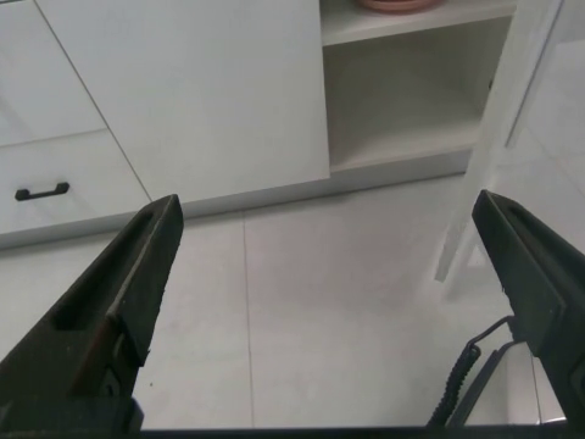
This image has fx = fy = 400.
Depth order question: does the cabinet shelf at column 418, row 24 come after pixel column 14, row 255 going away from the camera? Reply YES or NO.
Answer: NO.
